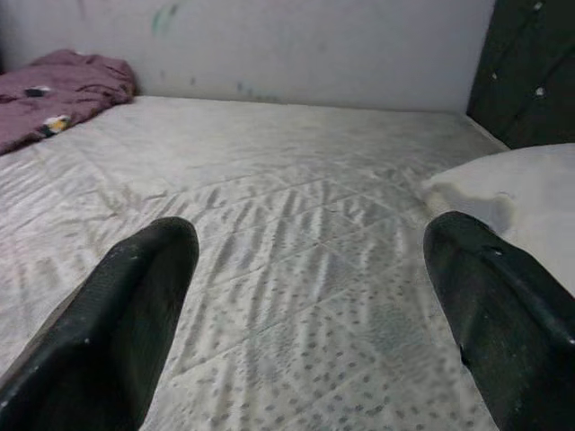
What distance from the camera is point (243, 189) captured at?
724mm

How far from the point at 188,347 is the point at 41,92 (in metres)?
1.180

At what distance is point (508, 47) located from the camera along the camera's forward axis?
1.010m

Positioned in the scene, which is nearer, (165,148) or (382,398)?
(382,398)

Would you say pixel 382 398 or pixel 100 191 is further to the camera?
pixel 100 191

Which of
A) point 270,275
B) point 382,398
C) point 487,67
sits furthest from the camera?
point 487,67

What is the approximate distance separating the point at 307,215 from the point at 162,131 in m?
0.595

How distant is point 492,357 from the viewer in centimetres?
7.0

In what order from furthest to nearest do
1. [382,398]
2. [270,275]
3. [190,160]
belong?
[190,160]
[270,275]
[382,398]

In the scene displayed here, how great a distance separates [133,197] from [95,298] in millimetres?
678

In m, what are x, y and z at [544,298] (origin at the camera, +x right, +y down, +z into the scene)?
(0.042, 0.014, 0.060)

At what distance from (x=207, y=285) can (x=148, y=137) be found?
644mm

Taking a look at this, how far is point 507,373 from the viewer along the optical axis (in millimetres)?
66

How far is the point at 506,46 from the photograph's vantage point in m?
1.027

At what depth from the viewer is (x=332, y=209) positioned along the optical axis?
2.187 feet

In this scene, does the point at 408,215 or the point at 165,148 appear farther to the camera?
the point at 165,148

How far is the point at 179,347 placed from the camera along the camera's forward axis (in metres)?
0.386

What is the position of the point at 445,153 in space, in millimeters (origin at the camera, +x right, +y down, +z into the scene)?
(400, -159, 936)

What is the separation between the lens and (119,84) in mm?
1286

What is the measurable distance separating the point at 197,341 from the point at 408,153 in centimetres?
73.2

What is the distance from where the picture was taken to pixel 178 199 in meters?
0.678

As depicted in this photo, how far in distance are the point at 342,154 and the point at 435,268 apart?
32.68 inches

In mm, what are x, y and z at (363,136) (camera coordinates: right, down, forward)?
(209, -222, 1037)
